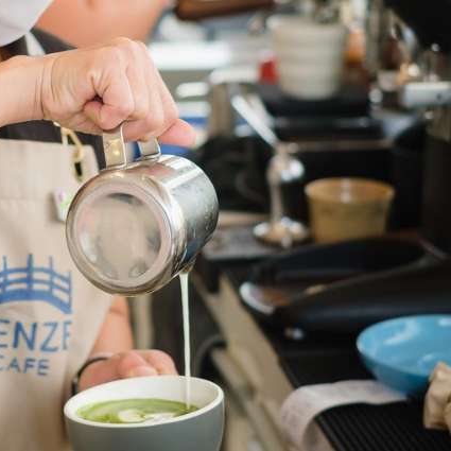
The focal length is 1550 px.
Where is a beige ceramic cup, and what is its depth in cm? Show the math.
Position in the image: (347, 208)
Opposite edges: (310, 212), (389, 204)
Span in the image = sqrt((389 - 310)**2 + (212 - 204)**2) = 79 px
True span ~ 7.8 cm
Depth = focal length * true span / span in the image = 1550 * 7.8 / 79 = 153.0 cm
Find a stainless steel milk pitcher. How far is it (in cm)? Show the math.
Position in the image: (139, 219)
Opposite edges: (90, 280), (186, 159)
Span in the image = sqrt((186 - 90)**2 + (280 - 159)**2) = 154 px
True span ~ 9.1 cm
Depth = focal length * true span / span in the image = 1550 * 9.1 / 154 = 91.6 cm
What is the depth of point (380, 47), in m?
1.624
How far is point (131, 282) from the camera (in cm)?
91.0
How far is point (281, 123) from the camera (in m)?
1.783
